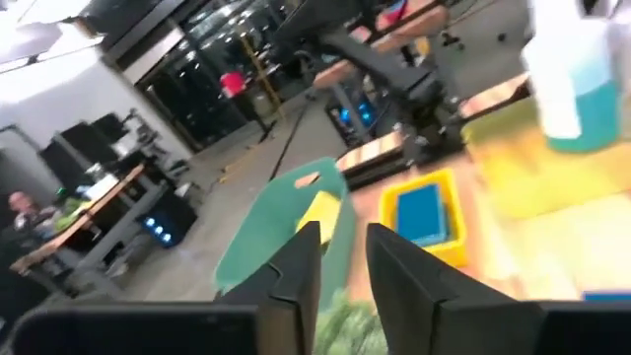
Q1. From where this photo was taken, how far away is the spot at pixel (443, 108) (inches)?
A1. 23.8

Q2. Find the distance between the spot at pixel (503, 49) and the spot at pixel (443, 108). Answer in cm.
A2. 259.6

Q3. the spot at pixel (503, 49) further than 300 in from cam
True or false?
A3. false

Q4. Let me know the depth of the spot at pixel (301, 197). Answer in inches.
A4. 26.4

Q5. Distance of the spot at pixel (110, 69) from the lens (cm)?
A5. 499.4

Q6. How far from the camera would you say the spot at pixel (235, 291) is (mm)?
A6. 61

